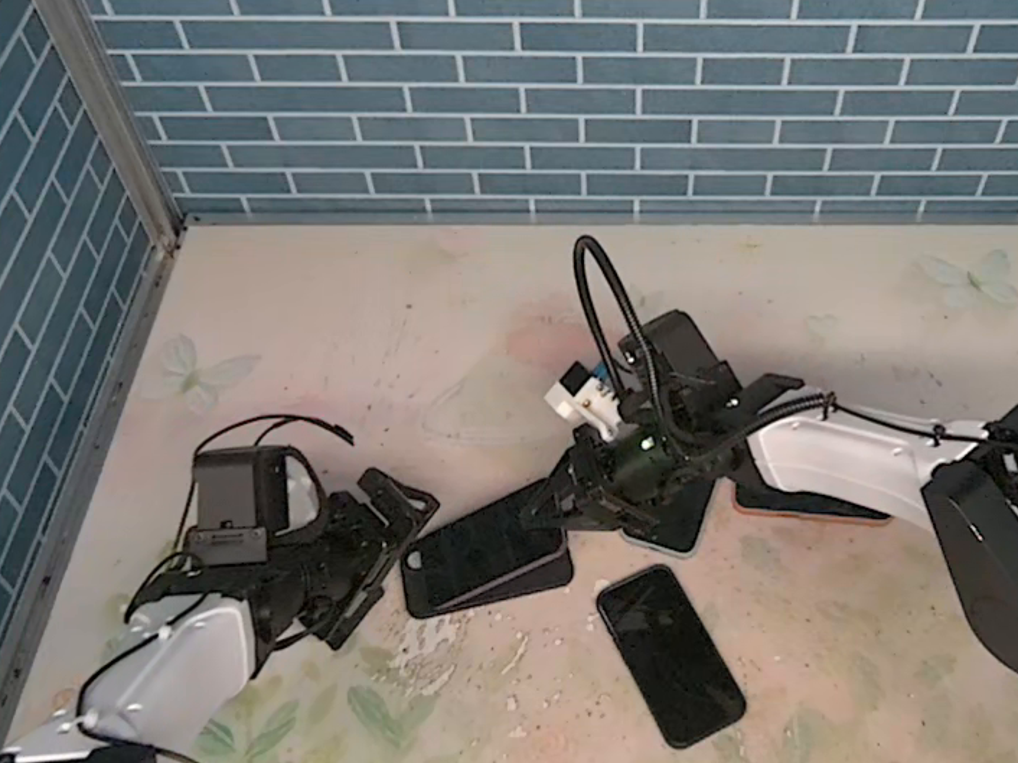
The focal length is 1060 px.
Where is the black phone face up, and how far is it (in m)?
(684, 685), 0.887 m
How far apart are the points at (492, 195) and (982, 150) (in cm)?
56.4
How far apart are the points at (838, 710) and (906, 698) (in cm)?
5.8
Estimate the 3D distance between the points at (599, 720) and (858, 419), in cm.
37.0
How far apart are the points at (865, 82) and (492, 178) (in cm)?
43.4
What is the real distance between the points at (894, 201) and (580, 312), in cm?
51.4
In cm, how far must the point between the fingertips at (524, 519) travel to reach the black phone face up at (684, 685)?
19.3
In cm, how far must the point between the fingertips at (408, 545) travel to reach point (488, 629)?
10.1
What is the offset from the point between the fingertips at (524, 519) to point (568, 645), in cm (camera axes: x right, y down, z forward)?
3.8, 10.8, 0.1
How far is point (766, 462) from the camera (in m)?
0.738
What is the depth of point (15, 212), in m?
0.975
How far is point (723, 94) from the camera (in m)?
1.126
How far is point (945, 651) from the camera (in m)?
0.912
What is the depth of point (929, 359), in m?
1.111
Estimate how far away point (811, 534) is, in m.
0.981
